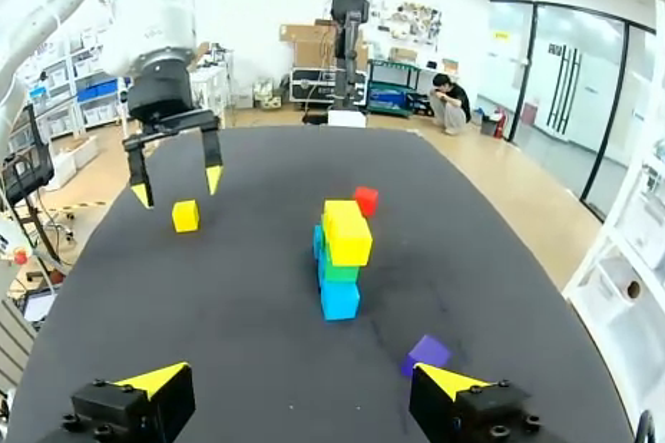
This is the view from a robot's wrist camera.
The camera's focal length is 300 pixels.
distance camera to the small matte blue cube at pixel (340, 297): 276 millimeters
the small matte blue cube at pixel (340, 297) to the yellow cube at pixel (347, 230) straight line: 64 millimeters
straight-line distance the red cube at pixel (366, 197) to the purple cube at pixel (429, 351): 246 millimeters
